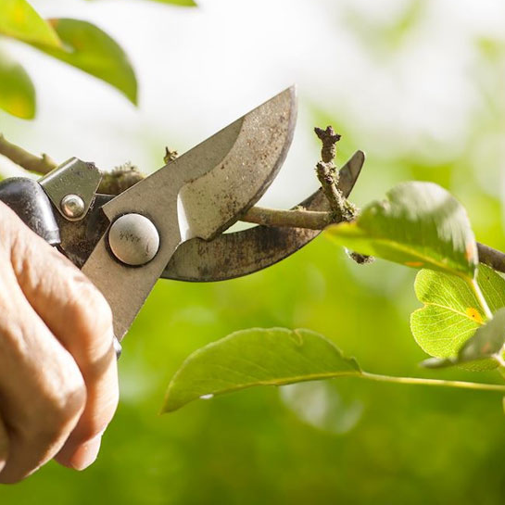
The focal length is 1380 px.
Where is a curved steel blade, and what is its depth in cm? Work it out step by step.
Location: (194, 199)
Endpoints: (101, 292), (293, 102)
Size in the image = sqrt((293 - 101)^2 + (292 - 102)^2) = 270 px
Physical size: about 7.8 cm
Depth = focal length * physical size / size in the image = 1380 * 7.8 / 270 = 39.9 cm
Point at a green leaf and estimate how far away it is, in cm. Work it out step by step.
Location: (255, 364)
Endpoints: (172, 378), (352, 359)
Size in the image = sqrt((352 - 172)^2 + (378 - 359)^2) = 181 px
Physical size: about 4.7 cm
Depth = focal length * physical size / size in the image = 1380 * 4.7 / 181 = 35.8 cm
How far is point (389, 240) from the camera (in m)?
0.325
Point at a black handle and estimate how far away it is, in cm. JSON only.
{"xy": [39, 224], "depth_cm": 38.4}
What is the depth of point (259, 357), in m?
0.357
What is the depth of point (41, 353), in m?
0.355
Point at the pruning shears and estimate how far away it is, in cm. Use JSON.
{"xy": [166, 220], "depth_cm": 40.3}
